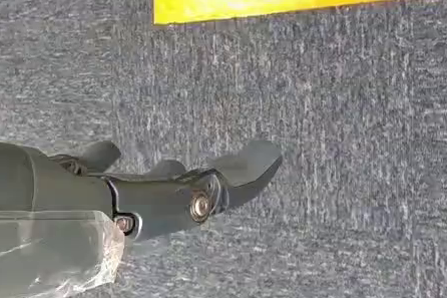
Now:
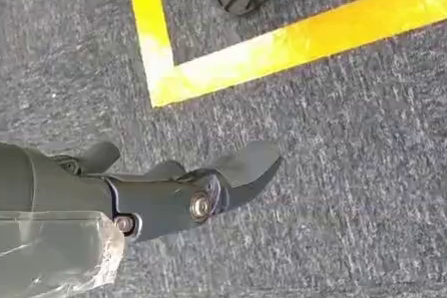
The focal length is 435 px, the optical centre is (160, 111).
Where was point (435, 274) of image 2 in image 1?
[380, 228]
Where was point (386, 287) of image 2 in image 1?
[334, 231]
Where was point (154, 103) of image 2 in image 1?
[156, 20]
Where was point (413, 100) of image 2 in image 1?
[406, 66]
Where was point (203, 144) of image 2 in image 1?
[197, 70]
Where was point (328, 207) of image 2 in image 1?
[300, 151]
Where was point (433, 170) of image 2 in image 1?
[406, 136]
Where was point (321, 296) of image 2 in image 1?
[274, 228]
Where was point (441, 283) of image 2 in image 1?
[383, 236]
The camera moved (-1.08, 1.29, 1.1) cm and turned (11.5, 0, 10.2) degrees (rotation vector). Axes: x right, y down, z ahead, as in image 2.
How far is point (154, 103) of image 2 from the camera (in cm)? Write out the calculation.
Match in image 1: (156, 20)
Lens distortion: small
Without the rotation = (156, 20) rotated by (-11.5, 0, -10.2) degrees = (148, 110)
Disparity in y = 110 - 103 = 7 px, too small to triangulate
Estimated depth ≈ 79.1 cm
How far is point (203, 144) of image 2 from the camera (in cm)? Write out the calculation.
Match in image 1: (197, 70)
Lens distortion: small
Without the rotation = (197, 70) rotated by (-11.5, 0, -10.2) degrees = (197, 151)
Disparity in y = 151 - 144 = 7 px, too small to triangulate
Estimated depth ≈ 72.9 cm
